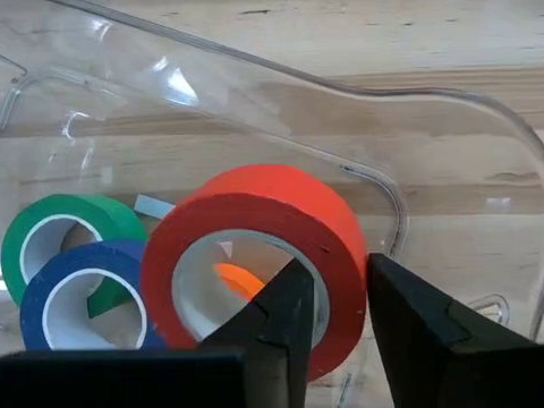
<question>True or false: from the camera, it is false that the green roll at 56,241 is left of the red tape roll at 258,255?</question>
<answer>false</answer>
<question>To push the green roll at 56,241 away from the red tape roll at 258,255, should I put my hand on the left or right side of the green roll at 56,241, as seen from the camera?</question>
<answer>right</answer>
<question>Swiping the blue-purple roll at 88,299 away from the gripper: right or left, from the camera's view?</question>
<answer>left</answer>
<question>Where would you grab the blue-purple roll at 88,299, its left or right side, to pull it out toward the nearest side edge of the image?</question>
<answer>left</answer>
